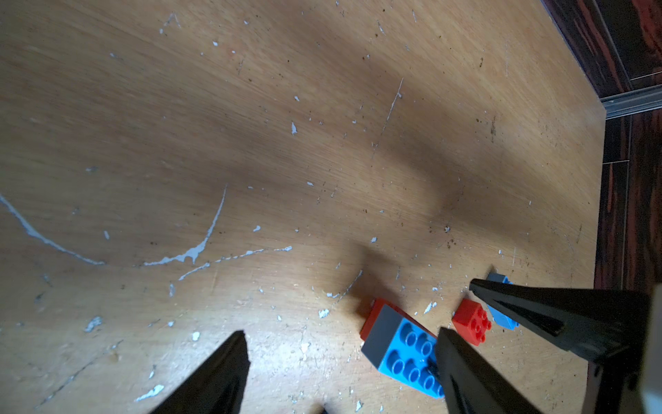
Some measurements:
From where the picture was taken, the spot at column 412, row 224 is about 23.2 cm away.
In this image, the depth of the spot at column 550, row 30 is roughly 41.1 cm.
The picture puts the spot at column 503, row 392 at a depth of 6.2 cm.
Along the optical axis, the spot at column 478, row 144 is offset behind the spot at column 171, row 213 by 15.8 cm.
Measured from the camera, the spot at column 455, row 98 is 26.7 cm away.
